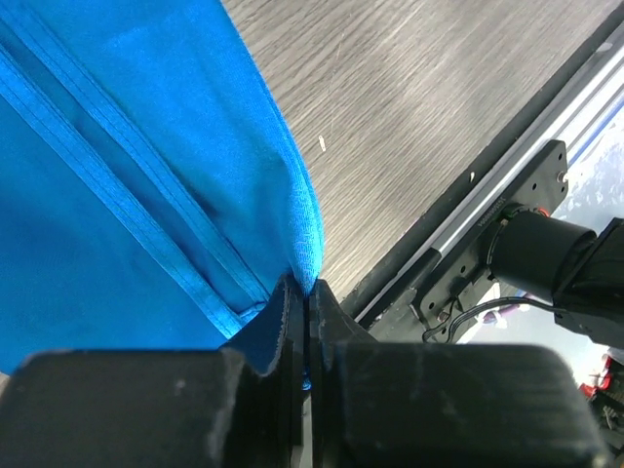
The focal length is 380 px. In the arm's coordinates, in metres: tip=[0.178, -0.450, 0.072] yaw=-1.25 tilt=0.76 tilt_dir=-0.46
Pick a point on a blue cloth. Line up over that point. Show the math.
Blue cloth: at (159, 207)
Spot straight below the gripper: (267, 257)
Error right in the picture ≈ -0.037 m
Error up in the picture ≈ 0.024 m
Picture right, in the arm's axes = (cos(yaw), sin(yaw)) = (cos(-1.25), sin(-1.25)) = (0.315, -0.949)
Picture up, in the arm's axes = (-sin(yaw), cos(yaw)) = (0.949, 0.315)
Move = error right · picture right + error up · picture up = -0.037 · (0.315, -0.949) + 0.024 · (0.949, 0.315) = (0.011, 0.043) m
Target = tip + move = (0.178, -0.450) + (0.011, 0.043) = (0.189, -0.407) m
Distance to move = √(0.011² + 0.043²) = 0.044 m
Already lined up (within 0.02 m)? 0.044 ≥ 0.02, so no
